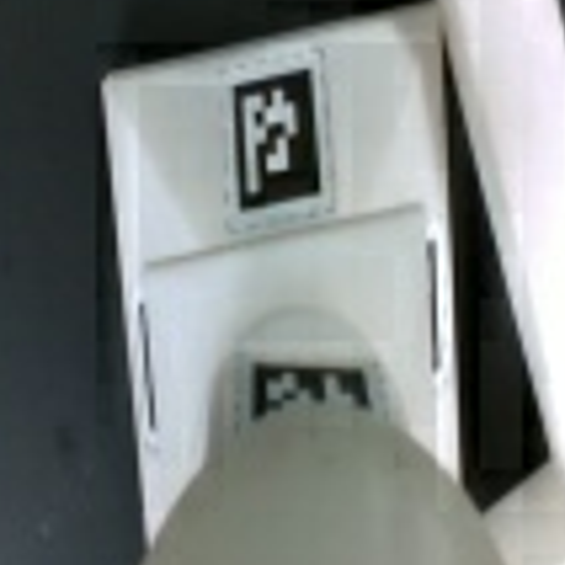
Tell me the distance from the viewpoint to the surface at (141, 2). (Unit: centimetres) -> about 21.6cm
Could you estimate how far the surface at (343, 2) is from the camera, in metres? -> about 0.217m
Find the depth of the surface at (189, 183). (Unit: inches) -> about 8.1in
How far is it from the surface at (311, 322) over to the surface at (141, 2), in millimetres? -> about 84mm
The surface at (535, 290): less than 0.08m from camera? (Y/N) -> N
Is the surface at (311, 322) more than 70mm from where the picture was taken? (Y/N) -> Y
